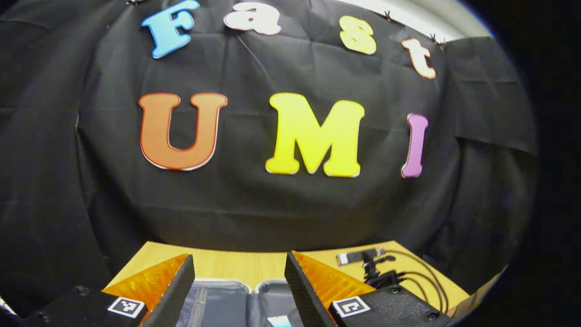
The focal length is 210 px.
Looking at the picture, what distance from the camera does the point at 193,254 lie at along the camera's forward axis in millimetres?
558

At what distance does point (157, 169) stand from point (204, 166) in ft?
0.557

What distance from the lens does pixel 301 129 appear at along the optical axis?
0.646 meters

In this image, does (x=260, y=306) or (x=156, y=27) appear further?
(x=156, y=27)

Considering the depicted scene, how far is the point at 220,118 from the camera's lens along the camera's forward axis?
1.972 feet

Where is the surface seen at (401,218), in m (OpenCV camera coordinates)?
(0.509, 0.265, 0.777)

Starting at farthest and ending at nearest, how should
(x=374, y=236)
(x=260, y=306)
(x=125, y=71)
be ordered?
(x=374, y=236)
(x=125, y=71)
(x=260, y=306)

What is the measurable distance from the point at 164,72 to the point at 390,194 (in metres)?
1.000

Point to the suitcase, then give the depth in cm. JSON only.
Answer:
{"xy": [220, 320], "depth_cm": 27.8}

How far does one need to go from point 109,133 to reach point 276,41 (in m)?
0.704

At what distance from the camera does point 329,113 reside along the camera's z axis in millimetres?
661

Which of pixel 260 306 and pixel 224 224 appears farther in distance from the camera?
pixel 224 224

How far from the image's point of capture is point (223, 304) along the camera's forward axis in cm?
33.4

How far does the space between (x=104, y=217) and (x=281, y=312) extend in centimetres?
70.9

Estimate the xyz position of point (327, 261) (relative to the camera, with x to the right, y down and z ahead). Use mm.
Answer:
(152, 389, 642)

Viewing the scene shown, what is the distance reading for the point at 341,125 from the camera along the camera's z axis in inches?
26.38

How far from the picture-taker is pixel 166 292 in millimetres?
69

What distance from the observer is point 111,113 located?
46.6cm
